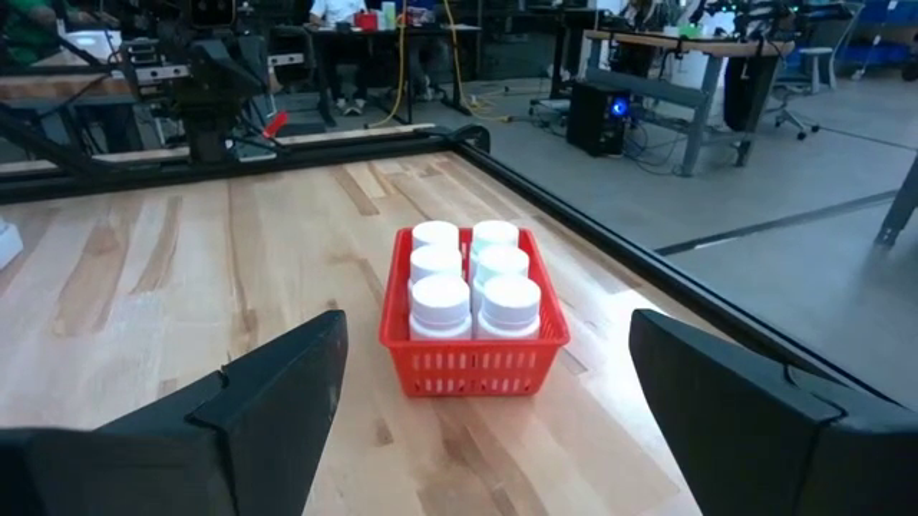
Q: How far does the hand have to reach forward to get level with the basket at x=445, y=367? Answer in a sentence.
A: The along-axis distance from the fingertips to the basket at x=445, y=367 works out to 15.1 cm.
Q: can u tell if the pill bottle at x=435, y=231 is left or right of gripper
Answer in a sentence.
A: From the hand's current position, the pill bottle at x=435, y=231 is to the left.
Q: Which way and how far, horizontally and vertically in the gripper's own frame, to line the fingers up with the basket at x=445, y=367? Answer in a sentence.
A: The sideways and vertical offset from the gripper's axis to the basket at x=445, y=367 is 1.8 cm left and 11.2 cm down.
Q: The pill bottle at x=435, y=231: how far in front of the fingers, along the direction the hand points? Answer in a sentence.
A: Ignoring sideways offset, the pill bottle at x=435, y=231 is ahead of the fingertips along the approach axis by 24.4 cm.
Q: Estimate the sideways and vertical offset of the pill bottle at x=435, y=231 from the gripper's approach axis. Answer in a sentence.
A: The alignment correction needed for the pill bottle at x=435, y=231 in the gripper frame is 2.7 cm left and 5.3 cm down.
